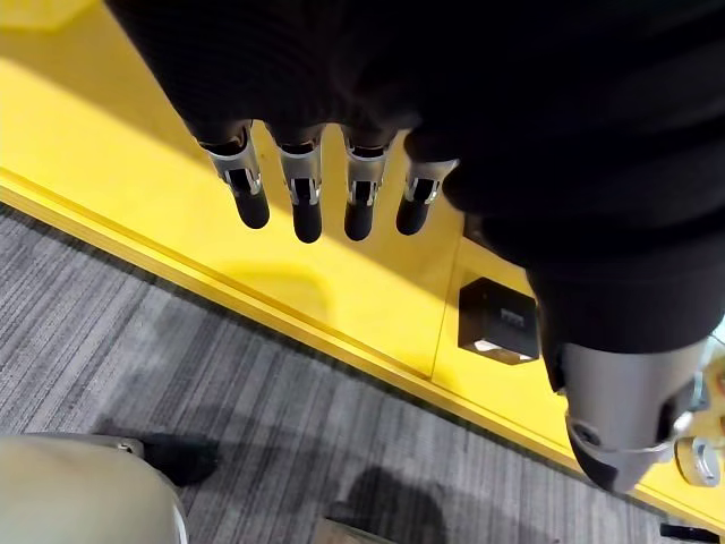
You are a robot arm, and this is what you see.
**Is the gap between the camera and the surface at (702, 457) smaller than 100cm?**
yes

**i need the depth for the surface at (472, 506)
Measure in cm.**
65.5cm

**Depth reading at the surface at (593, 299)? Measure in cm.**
11.5cm

